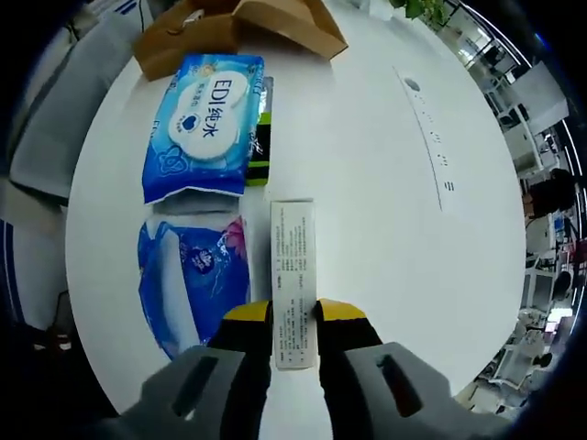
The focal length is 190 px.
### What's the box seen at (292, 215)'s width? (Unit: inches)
1.1 inches

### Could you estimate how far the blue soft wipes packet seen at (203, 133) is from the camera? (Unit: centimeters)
14.8 centimeters

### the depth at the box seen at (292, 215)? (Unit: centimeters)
12.2 centimeters

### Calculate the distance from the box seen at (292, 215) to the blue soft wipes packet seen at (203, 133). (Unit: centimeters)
11.2 centimeters

